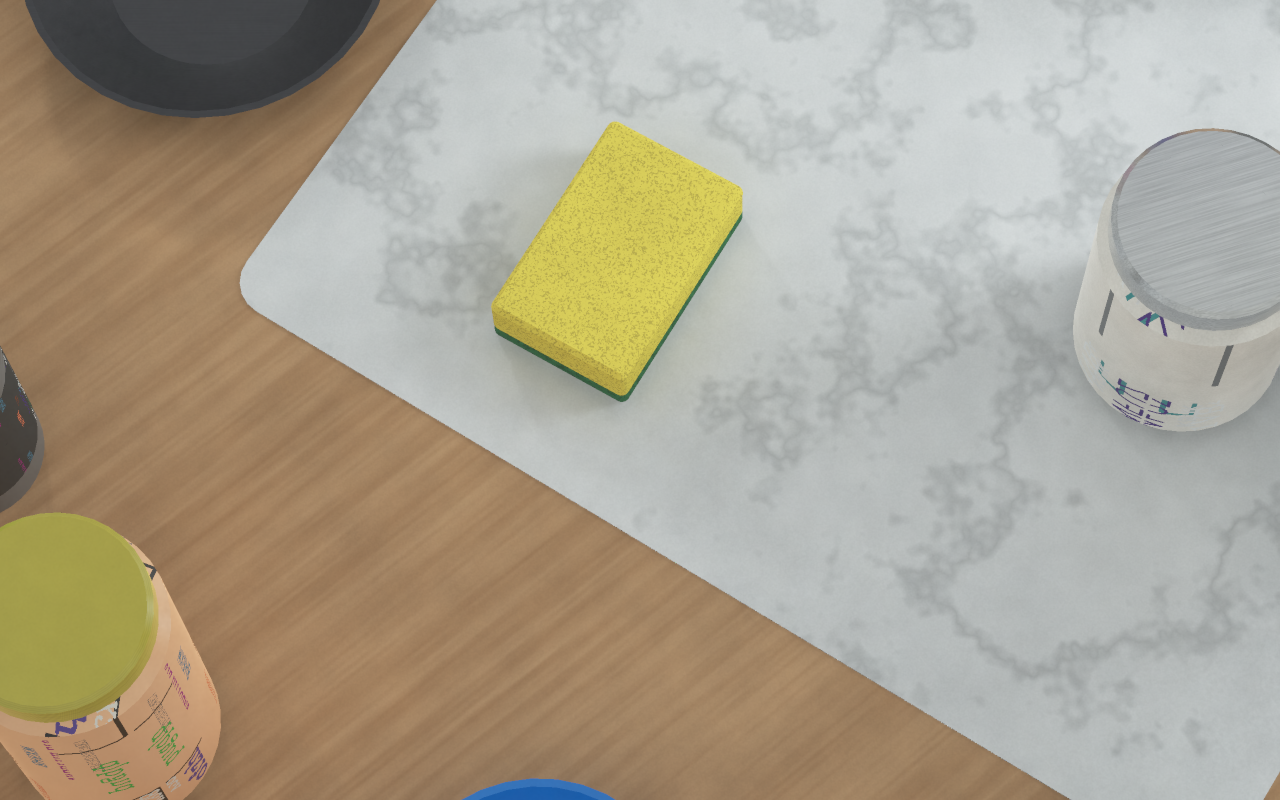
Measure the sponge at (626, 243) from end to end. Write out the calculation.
Physical span ≈ 9.5 cm
Edge pixels: (551, 363), (682, 156)
Apparent span = √((682 - 551)² + (363 - 156)²) = 245 px
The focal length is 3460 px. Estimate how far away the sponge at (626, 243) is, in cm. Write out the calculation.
Depth = focal length × physical span / apparent span = 3460 × 9.5 / 245 = 134.2 cm
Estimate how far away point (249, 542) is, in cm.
131.7
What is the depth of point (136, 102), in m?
1.356
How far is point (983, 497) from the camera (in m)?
1.316
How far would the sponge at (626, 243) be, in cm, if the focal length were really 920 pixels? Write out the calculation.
Depth = focal length × physical span / apparent span = 920 × 9.5 / 245 = 35.7 cm
